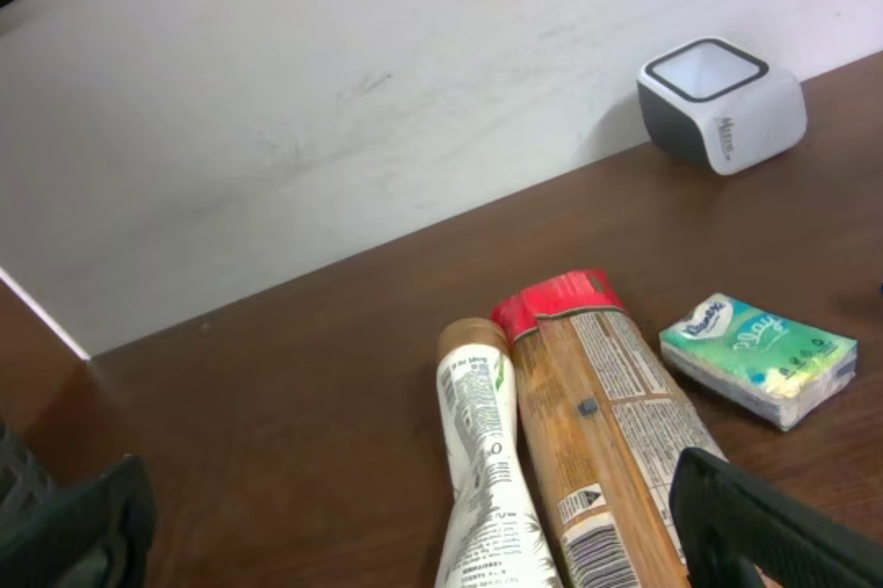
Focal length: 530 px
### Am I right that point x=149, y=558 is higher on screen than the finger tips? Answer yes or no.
No.

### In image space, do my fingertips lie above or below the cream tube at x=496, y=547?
The fingertips appear above the cream tube at x=496, y=547 in the image.

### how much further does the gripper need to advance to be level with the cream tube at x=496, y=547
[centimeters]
Approximately 7.8cm.

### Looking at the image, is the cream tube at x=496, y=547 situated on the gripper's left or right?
I'm going with right.

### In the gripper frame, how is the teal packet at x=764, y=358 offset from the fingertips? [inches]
Go 6.6in to the right, 2.6in down and 5.7in forward.

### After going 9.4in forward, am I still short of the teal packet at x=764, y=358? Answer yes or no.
No.

